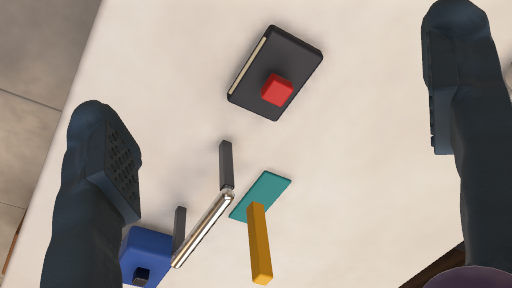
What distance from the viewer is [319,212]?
79.9 centimetres

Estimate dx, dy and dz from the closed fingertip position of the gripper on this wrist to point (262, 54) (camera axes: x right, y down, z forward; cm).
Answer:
(0.6, -10.4, 40.8)

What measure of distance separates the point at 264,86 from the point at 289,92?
36 millimetres

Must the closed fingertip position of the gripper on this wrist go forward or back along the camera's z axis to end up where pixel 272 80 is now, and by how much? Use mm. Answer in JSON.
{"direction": "forward", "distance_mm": 397}

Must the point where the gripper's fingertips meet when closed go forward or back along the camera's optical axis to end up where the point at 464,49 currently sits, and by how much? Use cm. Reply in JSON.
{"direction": "back", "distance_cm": 3.6}

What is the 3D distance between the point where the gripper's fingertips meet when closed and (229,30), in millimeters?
427

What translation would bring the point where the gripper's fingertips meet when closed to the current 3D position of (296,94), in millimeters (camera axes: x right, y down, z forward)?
(58, -55, 456)

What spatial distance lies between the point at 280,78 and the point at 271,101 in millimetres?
34

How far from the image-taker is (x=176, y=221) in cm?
71.9

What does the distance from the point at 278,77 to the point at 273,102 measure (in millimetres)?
35

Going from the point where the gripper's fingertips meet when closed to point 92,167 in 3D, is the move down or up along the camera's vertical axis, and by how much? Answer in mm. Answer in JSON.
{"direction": "down", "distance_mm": 26}

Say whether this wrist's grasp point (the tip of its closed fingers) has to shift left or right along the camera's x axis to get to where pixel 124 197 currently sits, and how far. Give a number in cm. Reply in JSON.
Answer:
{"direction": "left", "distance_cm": 4.1}

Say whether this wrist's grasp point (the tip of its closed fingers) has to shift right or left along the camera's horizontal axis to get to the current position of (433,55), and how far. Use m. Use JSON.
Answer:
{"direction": "right", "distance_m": 0.042}

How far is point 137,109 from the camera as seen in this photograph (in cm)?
60.6

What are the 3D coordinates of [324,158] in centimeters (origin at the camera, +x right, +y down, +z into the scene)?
(12.2, 2.6, 70.5)

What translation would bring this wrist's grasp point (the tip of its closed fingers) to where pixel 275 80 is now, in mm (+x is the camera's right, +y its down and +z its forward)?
(23, -66, 396)

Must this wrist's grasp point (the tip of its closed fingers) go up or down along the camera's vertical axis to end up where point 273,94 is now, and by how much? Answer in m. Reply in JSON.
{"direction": "up", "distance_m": 0.049}

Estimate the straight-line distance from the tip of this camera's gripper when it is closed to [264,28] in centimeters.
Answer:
42.9

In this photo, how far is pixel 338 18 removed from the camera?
0.54 m

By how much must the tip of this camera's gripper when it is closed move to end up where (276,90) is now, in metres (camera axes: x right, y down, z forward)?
(0.025, -0.054, 0.404)
